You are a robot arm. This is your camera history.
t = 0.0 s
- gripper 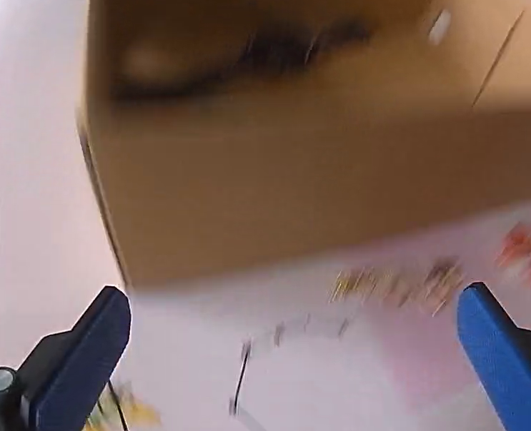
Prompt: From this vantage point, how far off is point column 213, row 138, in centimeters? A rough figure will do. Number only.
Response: 13

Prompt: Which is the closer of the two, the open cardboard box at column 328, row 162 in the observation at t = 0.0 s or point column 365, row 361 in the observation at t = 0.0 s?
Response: open cardboard box at column 328, row 162 in the observation at t = 0.0 s

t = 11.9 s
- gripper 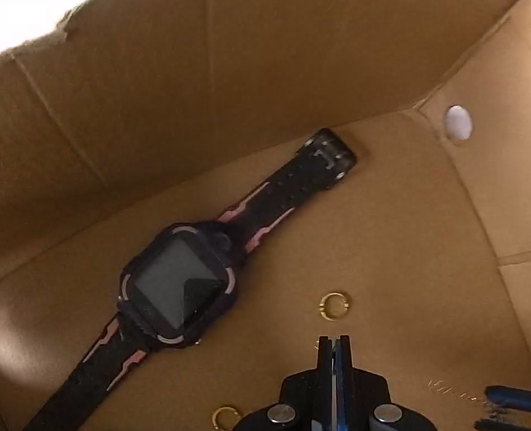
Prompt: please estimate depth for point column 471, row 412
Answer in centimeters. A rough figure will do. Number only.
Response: 13

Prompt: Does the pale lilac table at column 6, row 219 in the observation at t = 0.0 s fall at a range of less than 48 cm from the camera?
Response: Yes

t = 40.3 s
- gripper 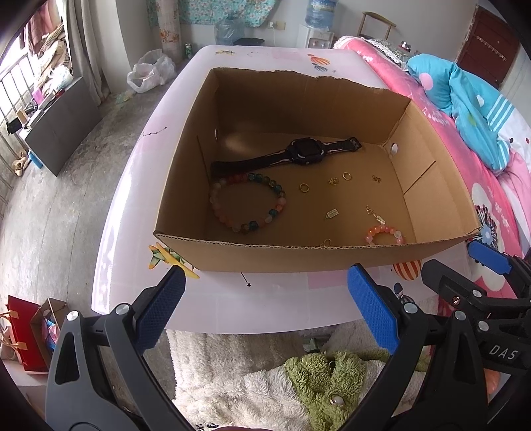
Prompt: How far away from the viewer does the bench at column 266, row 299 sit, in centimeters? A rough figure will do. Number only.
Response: 19

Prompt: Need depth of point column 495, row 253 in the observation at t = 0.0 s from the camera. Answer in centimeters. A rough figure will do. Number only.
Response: 25

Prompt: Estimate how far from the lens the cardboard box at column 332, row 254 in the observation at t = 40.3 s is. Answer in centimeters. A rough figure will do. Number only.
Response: 13

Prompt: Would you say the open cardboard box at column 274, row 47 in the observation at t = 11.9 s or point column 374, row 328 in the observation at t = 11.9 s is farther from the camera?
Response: point column 374, row 328 in the observation at t = 11.9 s

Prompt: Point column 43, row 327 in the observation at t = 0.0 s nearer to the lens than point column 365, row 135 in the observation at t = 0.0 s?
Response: No

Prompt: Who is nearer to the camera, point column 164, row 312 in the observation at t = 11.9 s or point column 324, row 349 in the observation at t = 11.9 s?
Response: point column 324, row 349 in the observation at t = 11.9 s

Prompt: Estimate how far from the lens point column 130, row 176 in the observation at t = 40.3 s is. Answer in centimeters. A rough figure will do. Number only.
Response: 24

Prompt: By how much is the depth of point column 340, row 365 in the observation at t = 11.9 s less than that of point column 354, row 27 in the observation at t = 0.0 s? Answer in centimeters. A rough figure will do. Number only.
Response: 27

